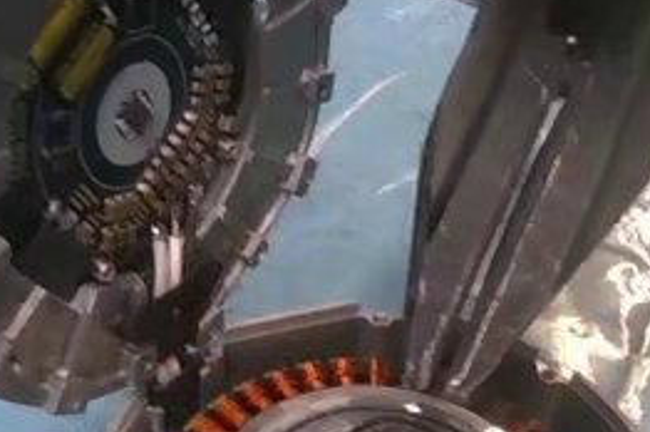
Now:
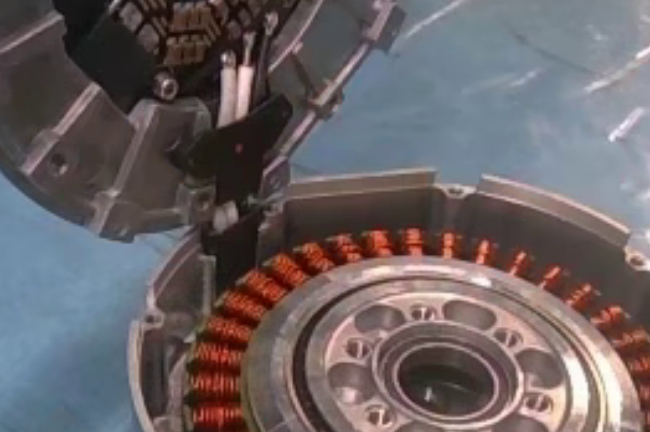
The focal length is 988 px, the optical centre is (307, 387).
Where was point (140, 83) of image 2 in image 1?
[80, 273]
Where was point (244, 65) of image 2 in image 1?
[174, 236]
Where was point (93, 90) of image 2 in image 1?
[39, 293]
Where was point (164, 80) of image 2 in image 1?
[102, 265]
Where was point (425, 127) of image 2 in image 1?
[348, 230]
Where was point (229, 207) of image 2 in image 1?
[171, 361]
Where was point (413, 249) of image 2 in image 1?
[343, 379]
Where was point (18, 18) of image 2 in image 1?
out of view
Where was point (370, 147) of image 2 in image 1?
[298, 255]
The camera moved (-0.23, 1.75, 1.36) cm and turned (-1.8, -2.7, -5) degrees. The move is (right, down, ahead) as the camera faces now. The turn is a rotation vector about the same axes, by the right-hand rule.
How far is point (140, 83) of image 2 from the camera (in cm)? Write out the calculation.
Match in image 1: (80, 273)
Lens distortion: small
Without the rotation = (80, 273) rotated by (1.8, 2.7, 5) degrees = (140, 225)
Shift in y = 225 − 83 = 142 px
Pixels from centre = 225 − 387 = -162 px
Depth = (focal length × move down − pixels from centre × move ahead) / shift = (988 × 1.75 − (-162) × 1.36) / 142 = (1729 − (-220.32)) / 142 = 1949.32 / 142 = 13.7 cm
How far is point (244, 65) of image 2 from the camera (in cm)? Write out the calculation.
Match in image 1: (174, 236)
Lens distortion: small
Without the rotation = (174, 236) rotated by (1.8, 2.7, 5) degrees = (235, 196)
Shift in y = 196 − 65 = 131 px
Pixels from centre = 196 − 387 = -191 px
Depth = (focal length × move down − pixels from centre × move ahead) / shift = (988 × 1.75 − (-191) × 1.36) / 131 = (1729 − (-259.76)) / 131 = 1988.76 / 131 = 15.2 cm
